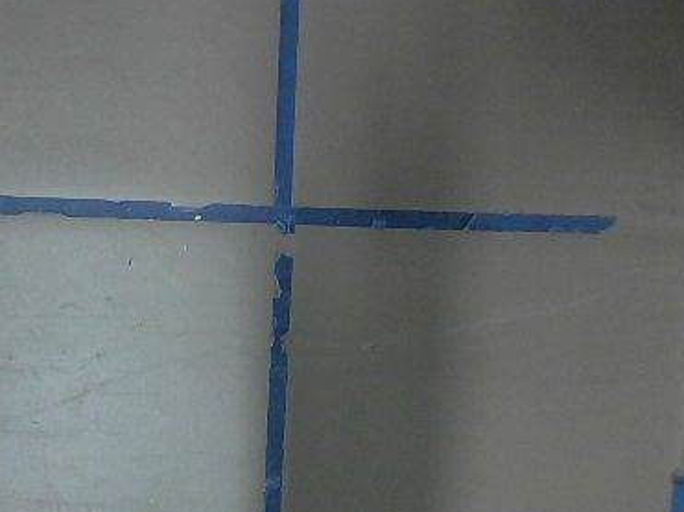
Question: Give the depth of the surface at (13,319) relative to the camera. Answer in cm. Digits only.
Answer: 45.9

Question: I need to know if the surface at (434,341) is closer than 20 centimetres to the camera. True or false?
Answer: false

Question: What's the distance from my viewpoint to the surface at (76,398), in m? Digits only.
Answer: 0.469

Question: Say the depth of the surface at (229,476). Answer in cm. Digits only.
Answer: 48.6

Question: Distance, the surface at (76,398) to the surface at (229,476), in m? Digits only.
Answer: 0.098

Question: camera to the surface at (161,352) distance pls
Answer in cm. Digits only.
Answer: 47.1

